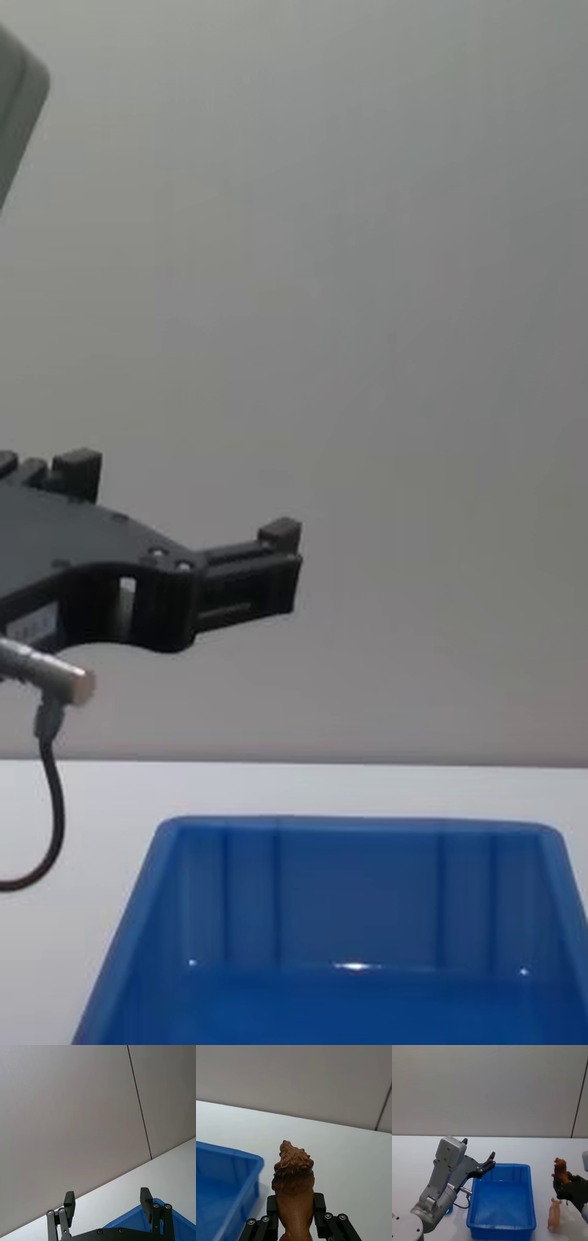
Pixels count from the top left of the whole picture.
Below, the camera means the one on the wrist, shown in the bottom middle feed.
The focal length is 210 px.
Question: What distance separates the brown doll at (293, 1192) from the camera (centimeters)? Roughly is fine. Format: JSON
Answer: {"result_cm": 16}

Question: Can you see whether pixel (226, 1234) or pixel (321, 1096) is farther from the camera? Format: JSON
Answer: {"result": "pixel (321, 1096)"}

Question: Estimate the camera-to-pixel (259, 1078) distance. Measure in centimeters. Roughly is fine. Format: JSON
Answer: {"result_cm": 51}

